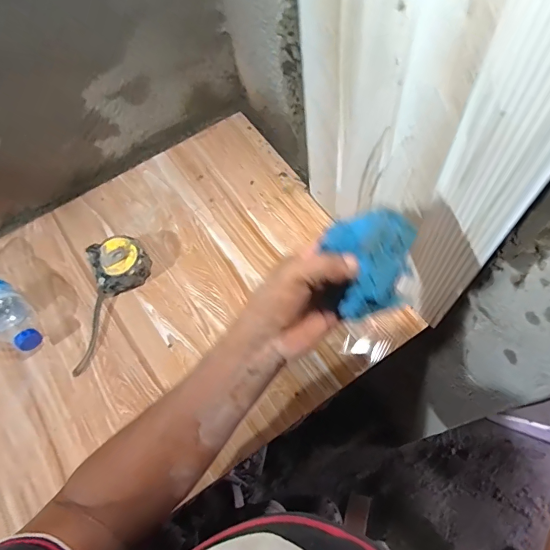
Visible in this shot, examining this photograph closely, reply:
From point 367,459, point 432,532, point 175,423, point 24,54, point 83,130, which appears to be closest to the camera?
point 175,423

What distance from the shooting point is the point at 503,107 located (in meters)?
0.272

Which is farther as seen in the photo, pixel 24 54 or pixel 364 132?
pixel 24 54

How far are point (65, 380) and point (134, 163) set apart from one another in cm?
41.6

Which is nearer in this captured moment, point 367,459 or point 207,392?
point 207,392

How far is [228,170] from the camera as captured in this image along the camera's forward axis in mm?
754

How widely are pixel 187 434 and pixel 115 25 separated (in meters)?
0.599

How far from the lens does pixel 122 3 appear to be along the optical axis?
62.2cm

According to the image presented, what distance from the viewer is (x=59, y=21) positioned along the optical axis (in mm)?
588

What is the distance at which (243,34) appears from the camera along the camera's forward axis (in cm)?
65.7

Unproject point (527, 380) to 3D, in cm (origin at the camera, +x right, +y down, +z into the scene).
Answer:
(29.8, 12.4, 43.7)

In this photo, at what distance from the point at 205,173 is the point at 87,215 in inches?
8.60

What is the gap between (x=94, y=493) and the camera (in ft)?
1.135

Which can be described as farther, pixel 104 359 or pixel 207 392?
pixel 104 359

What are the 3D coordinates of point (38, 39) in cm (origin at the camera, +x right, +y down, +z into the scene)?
(-31.2, -31.0, 58.5)

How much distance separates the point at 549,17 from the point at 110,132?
0.684m

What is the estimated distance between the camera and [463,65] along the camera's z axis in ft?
0.940

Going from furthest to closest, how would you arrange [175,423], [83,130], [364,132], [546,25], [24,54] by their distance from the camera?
[83,130] > [24,54] > [364,132] > [175,423] > [546,25]

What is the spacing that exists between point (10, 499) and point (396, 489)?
1128 mm

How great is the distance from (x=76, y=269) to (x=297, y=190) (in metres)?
0.395

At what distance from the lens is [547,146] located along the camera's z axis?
25.8 centimetres

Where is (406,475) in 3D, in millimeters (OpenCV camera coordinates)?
(449, 687, 1270)

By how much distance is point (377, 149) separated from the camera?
44.1 centimetres
